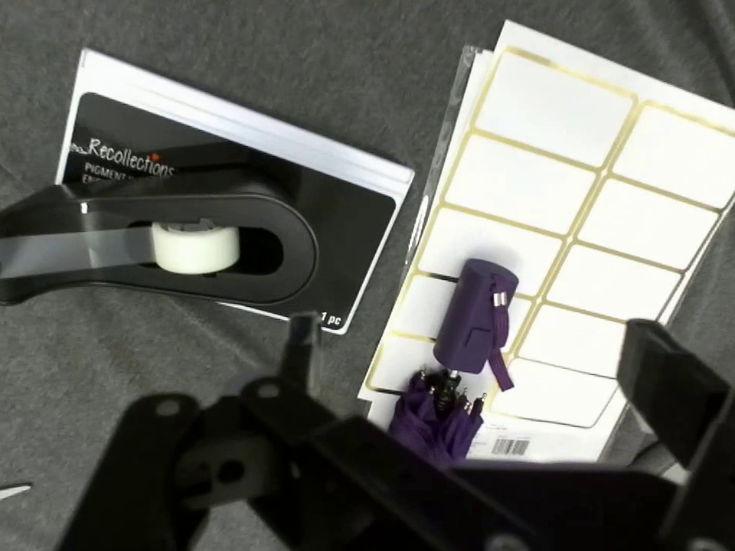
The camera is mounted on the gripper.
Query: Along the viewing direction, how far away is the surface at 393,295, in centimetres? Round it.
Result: I'd say 40 cm.
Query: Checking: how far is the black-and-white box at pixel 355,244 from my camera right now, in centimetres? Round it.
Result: 37 cm, roughly.
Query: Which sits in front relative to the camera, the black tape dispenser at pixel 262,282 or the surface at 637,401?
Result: The surface at 637,401, I think.
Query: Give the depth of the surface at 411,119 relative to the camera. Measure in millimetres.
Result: That's 347 mm.
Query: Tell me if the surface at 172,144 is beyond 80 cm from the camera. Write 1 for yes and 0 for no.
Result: 0
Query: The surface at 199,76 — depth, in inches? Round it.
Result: Somewhere near 13 in.
